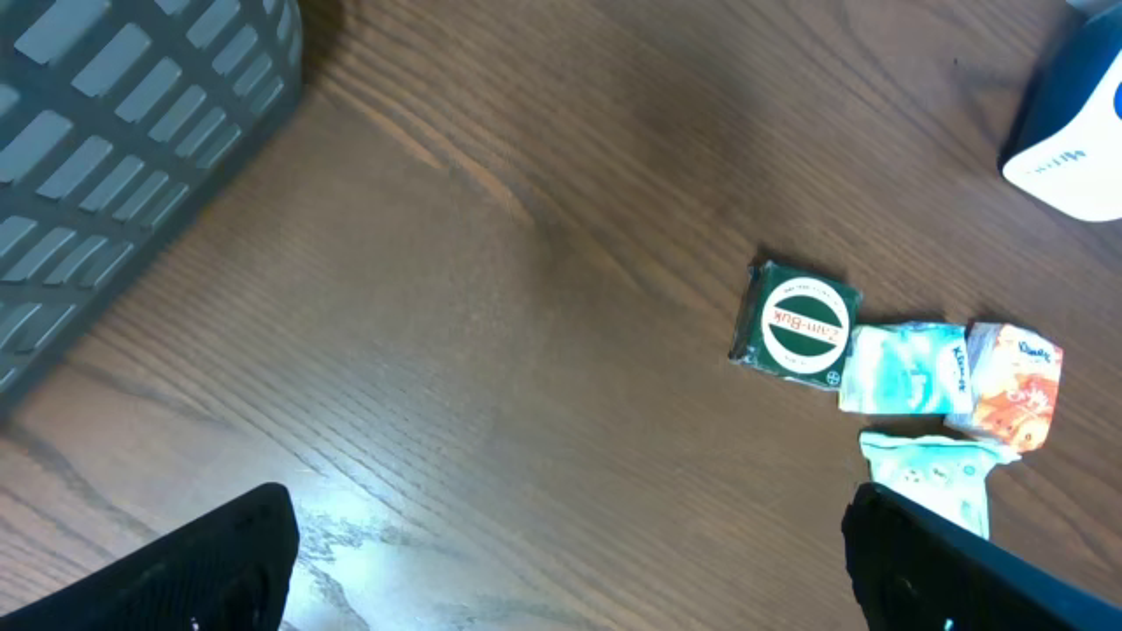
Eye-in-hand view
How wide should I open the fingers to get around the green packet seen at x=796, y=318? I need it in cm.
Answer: 6 cm
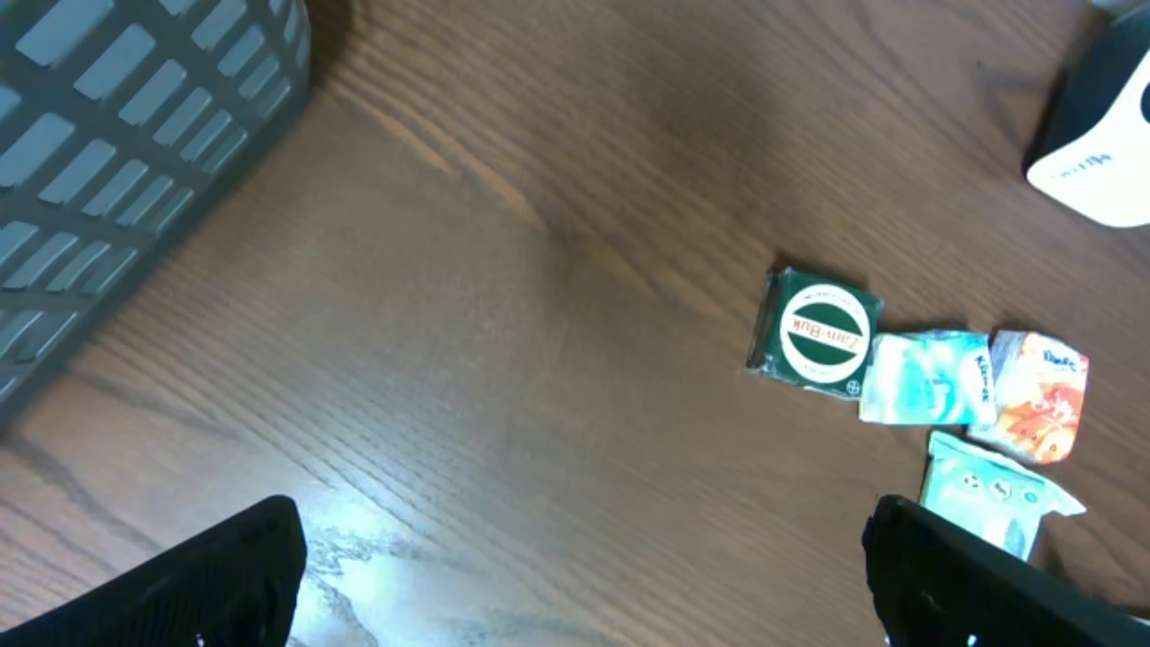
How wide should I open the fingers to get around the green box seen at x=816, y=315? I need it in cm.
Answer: 6 cm
